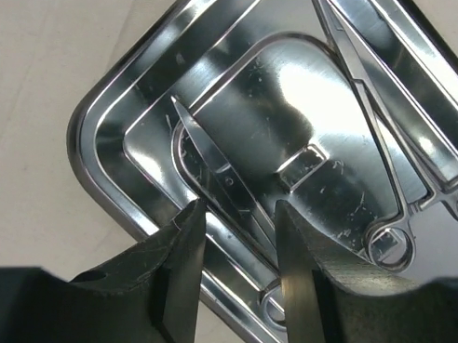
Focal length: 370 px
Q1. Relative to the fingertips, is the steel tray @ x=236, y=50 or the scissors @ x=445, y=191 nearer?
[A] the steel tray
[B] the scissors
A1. A

